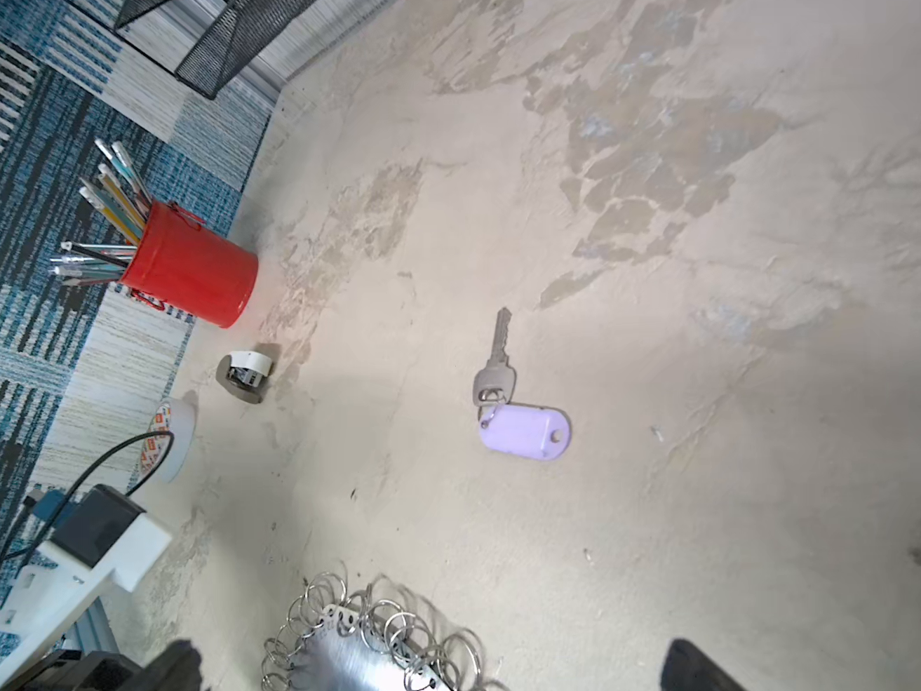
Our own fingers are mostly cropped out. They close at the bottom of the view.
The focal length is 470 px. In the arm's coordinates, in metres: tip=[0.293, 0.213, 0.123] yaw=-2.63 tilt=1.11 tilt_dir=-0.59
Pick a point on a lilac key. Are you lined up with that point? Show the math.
Lilac key: pixel (523, 429)
Going straight down, the gripper lands at: (643, 660)
Error right in the image ≈ -0.038 m
Error up in the image ≈ 0.092 m
Image right, in the arm's axes = (cos(yaw), sin(yaw)) = (cos(-2.63), sin(-2.63)) = (-0.872, -0.490)
Image up, in the arm's axes = (-sin(yaw), cos(yaw)) = (0.490, -0.872)
Move = error right × image right + error up × image up = -0.038 × (-0.872, -0.490) + 0.092 × (0.490, -0.872) = (0.078, -0.062) m
New position = tip + move = (0.293, 0.213) + (0.078, -0.062) = (0.371, 0.151) m
Distance to move = √(0.078² + (-0.062)²) = 0.100 m
Lined up (within 0.02 m)? 0.100 ≥ 0.02, so no
